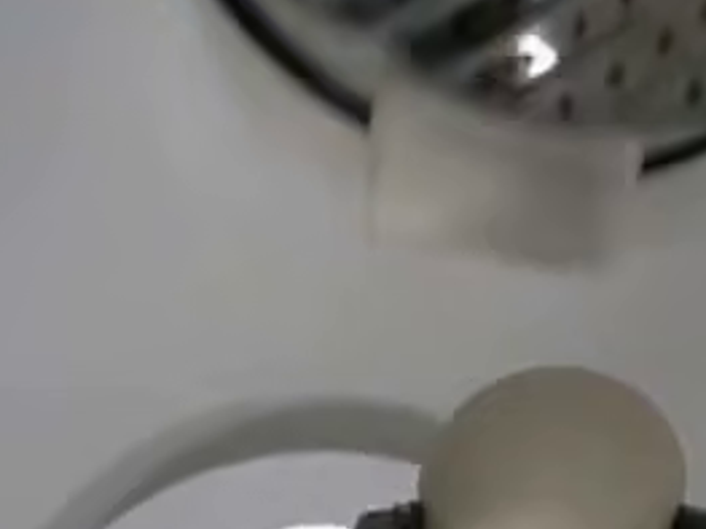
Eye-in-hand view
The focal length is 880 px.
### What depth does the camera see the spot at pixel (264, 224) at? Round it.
46 cm.

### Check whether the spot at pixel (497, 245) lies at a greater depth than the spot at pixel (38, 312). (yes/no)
No.

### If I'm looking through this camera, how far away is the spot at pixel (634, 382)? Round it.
46 cm.

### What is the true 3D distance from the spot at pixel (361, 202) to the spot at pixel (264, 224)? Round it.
5 cm.

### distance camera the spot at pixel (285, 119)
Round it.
47 cm.

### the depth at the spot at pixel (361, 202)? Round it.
46 cm.

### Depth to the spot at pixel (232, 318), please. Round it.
45 cm.

